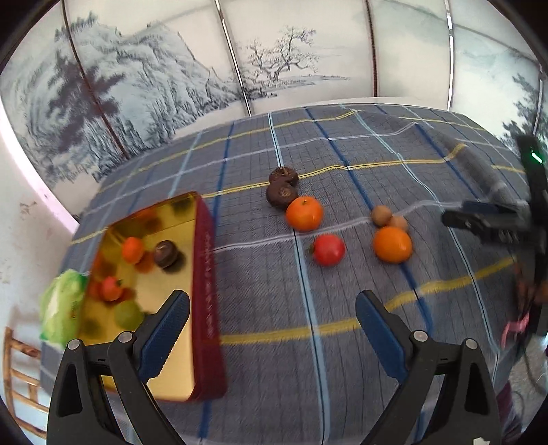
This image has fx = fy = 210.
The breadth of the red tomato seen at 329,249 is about 3 centimeters.
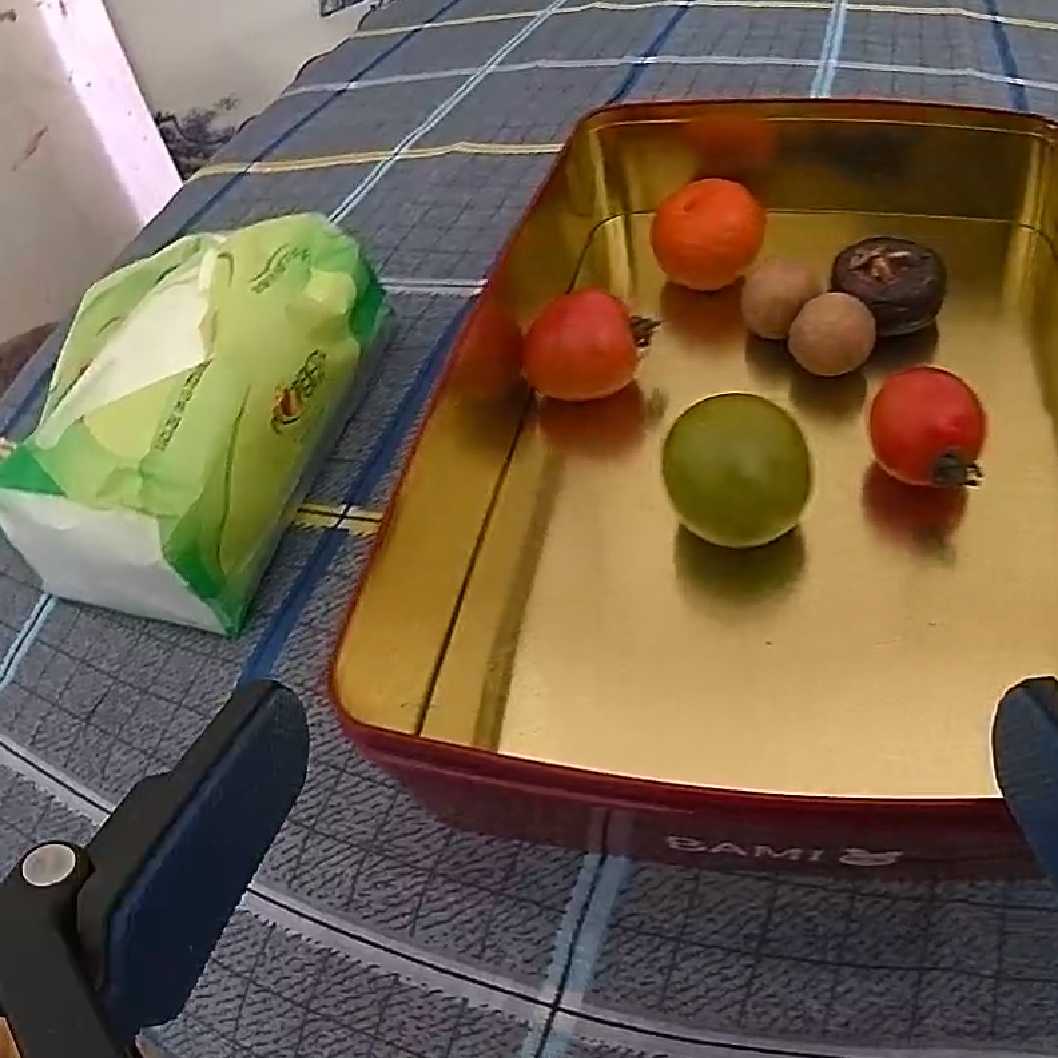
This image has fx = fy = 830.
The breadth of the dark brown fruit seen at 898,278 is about 3 centimeters.
